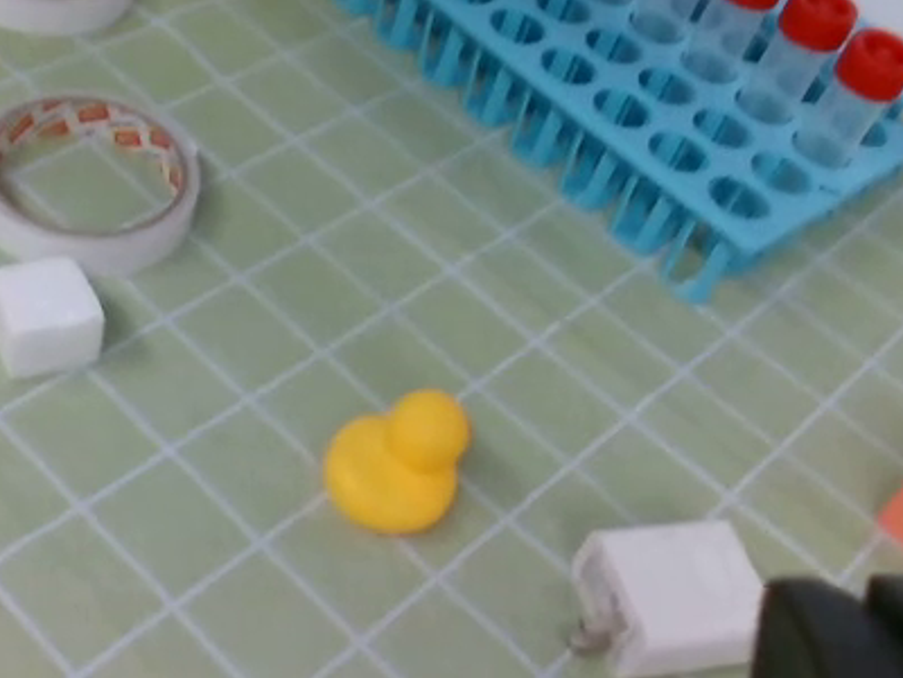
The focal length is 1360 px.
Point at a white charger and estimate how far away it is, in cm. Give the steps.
Position in the image: (673, 593)
Endpoints: (659, 524), (674, 675)
Apparent size = √((674 - 659)² + (675 - 524)²) = 152 px
Actual size ≈ 5.0 cm
Depth = focal length · actual size / apparent size = 1360 · 5.0 / 152 = 44.7 cm
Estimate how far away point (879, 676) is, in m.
0.09
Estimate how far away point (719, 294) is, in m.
0.61
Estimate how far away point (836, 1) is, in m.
0.61
